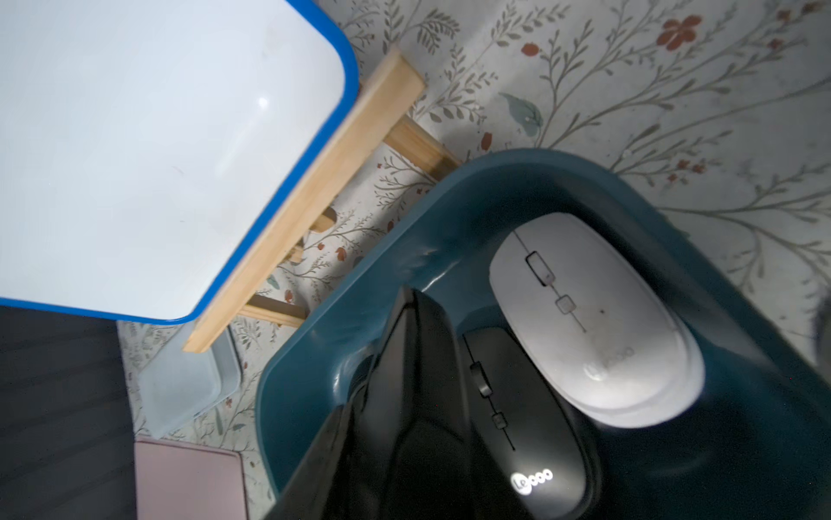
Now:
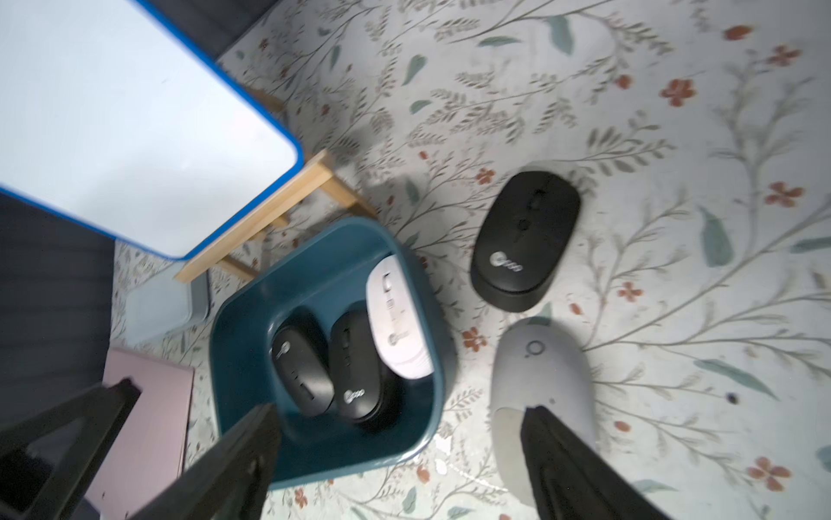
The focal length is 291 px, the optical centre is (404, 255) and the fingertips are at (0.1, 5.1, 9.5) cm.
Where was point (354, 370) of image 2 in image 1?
[519, 435]
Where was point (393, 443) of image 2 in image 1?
out of view
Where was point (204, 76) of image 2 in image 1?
out of view
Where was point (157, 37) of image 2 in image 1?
out of view
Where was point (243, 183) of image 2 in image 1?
[267, 146]
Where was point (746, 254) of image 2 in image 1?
out of view
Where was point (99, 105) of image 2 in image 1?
out of view
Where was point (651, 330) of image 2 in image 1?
out of view
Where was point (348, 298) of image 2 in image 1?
[458, 311]
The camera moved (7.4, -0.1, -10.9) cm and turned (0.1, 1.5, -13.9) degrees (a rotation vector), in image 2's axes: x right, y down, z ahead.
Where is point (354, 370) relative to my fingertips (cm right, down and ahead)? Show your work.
Match in image 1: (519, 435)
Lens distortion: small
Without the rotation = (519, 435) rotated by (-0.1, -1.5, 13.9) degrees = (464, 456)
Shift in x = 464 - 354 = 110 px
Pixels from centre = 464 - 404 = 60 px
Depth = (focal length * move right - pixels from centre * move ahead) / shift = (291 * 7.4 - 60 * (-10.9)) / 110 = (2153.4 - (-654)) / 110 = 2807.4 / 110 = 25.5 cm
Right of the camera ≈ -4.3 cm
Down from the camera ≈ 9.4 cm
Offset = (right, down, depth) - fingertips = (-4.3, 9.4, 25.5) - (0.1, 5.1, 9.5) = (-4.4, 4.3, 16.0) cm
If I closed now, would that point be between the fingertips? no
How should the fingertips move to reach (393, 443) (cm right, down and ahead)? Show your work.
Match in image 1: out of view, so can't triangulate
Depth by eye ≈ 20.9 cm
Right of the camera ≈ -0.8 cm
Down from the camera ≈ 12.6 cm
Offset = (right, down, depth) - fingertips = (-0.8, 12.6, 20.9) - (0.1, 5.1, 9.5) = (-0.9, 7.5, 11.4) cm
If I closed now, would that point be between the fingertips? no
